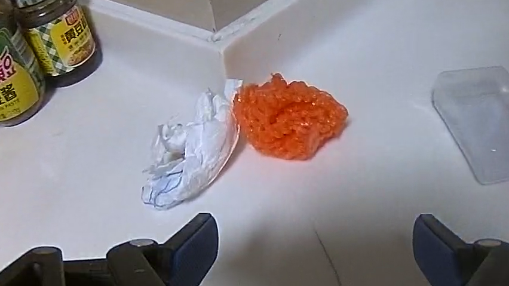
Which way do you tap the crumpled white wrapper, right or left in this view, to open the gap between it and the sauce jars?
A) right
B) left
A
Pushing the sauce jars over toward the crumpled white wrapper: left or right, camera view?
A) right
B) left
A
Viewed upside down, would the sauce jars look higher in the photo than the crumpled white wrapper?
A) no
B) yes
A
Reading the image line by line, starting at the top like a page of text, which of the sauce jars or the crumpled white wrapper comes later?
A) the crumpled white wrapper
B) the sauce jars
A
